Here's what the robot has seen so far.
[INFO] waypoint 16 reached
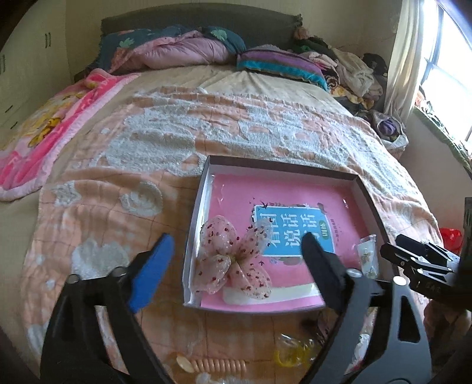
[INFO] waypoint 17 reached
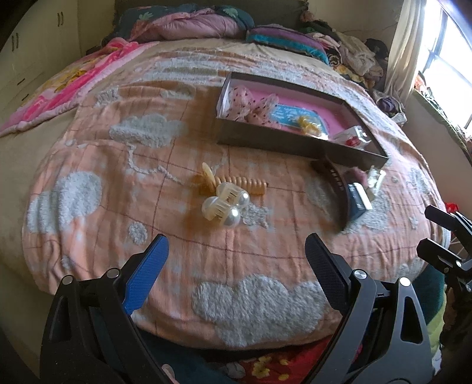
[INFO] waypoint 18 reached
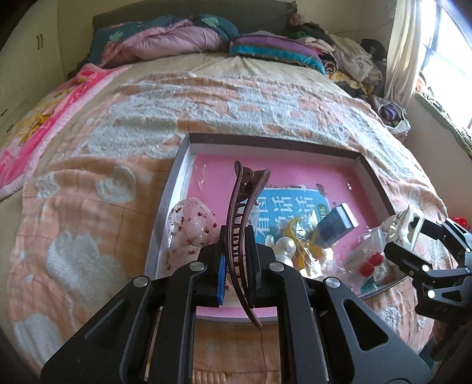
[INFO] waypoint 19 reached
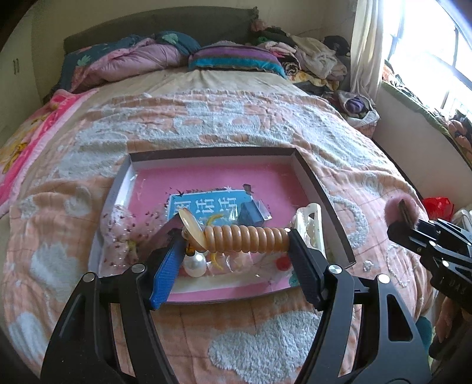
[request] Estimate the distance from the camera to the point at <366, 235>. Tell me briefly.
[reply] 9.2 inches from the camera.
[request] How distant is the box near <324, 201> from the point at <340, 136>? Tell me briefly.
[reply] About 13.2 inches, straight-line.
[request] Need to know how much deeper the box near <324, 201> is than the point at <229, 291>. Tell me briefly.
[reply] About 2.6 inches.
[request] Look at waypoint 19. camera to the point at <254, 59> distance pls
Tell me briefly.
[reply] 36.2 inches.
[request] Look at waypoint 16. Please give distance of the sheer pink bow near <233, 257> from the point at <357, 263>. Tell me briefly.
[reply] Estimated: 7.8 inches.
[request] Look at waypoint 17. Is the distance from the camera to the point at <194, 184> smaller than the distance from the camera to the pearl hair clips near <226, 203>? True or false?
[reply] False
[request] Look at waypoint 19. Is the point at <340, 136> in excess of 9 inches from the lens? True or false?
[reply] True
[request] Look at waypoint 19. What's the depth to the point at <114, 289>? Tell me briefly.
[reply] Close to 2.3 inches.
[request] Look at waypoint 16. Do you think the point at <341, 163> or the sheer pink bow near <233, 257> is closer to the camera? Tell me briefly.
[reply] The sheer pink bow near <233, 257> is nearer the lens.
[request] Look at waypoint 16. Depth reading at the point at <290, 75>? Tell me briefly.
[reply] 36.6 inches from the camera.
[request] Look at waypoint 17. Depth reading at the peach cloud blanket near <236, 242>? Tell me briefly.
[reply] Depth: 6.8 inches.
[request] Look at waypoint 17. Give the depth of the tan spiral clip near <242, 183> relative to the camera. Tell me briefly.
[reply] Its depth is about 7.8 inches.
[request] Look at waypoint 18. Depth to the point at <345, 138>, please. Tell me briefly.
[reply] It's roughly 14.3 inches from the lens.
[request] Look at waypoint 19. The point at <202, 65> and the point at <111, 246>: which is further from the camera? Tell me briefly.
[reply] The point at <202, 65> is further.
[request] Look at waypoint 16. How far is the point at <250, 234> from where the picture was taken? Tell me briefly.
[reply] Depth: 8.3 inches.
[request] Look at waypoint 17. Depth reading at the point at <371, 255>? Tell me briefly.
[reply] 7.1 inches or so.
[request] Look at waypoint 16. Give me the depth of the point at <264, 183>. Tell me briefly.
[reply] I'd say 12.3 inches.
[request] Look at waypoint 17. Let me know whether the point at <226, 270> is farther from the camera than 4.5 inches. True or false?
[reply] True
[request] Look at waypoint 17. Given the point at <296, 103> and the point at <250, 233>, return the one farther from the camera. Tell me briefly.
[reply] That would be the point at <296, 103>.
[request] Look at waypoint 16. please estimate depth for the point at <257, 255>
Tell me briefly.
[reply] Its depth is about 7.7 inches.
